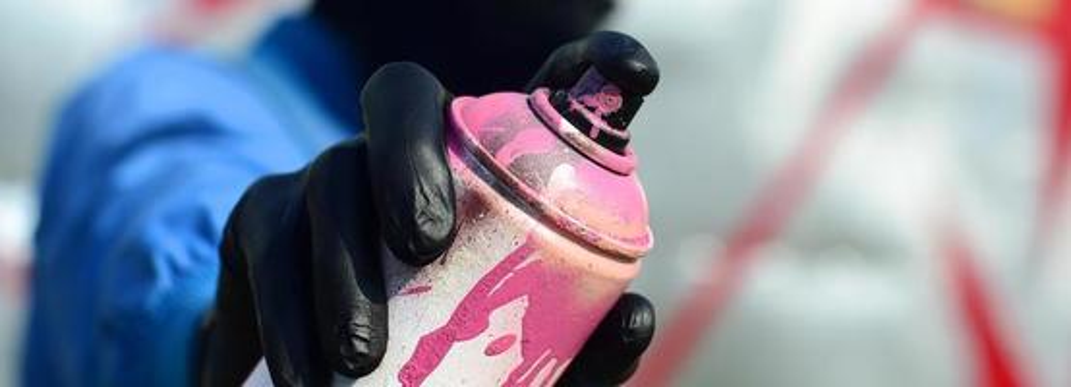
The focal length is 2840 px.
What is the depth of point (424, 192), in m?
0.702
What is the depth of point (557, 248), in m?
0.696
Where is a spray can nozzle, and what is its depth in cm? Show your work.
Location: (598, 109)
Edge pixels: (559, 89), (629, 136)
Span in the image = sqrt((629 - 559)^2 + (136 - 89)^2) = 84 px
True span: about 2.1 cm
Depth = focal length * true span / span in the image = 2840 * 2.1 / 84 = 71.0 cm
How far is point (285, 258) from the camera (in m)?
0.755
